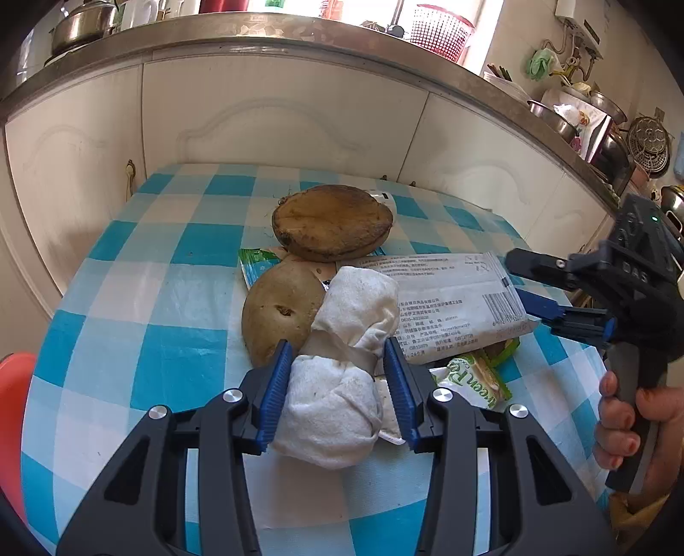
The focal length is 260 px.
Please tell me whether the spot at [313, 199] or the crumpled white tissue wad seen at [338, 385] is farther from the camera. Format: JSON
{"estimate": "spot at [313, 199]"}
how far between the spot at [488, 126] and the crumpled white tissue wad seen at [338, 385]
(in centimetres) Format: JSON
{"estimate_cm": 44.9}
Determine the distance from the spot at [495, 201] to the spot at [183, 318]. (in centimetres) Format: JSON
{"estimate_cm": 54.3}
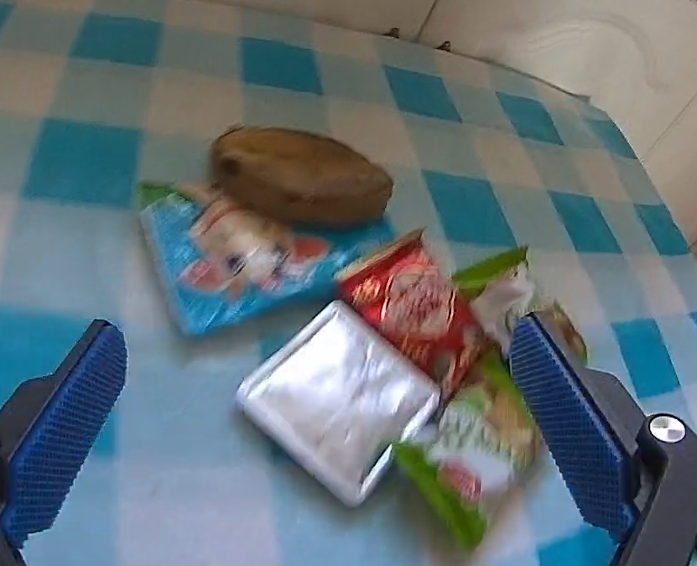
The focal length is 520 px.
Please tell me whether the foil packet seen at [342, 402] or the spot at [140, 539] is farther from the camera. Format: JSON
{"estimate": "foil packet seen at [342, 402]"}
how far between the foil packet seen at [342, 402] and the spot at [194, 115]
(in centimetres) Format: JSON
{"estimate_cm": 17.7}
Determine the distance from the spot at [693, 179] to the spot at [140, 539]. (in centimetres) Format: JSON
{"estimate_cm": 85.9}
